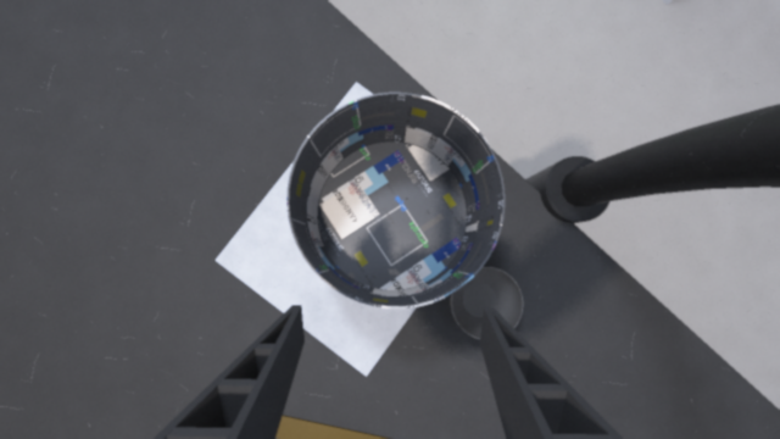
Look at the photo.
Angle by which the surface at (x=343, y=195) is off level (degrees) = 0
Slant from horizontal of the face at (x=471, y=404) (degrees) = 0
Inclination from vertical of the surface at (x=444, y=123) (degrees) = 0
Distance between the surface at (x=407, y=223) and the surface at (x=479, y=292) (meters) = 0.13
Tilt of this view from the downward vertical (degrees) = 6
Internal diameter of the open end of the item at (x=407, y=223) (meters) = 0.20
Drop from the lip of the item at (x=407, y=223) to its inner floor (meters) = 0.15
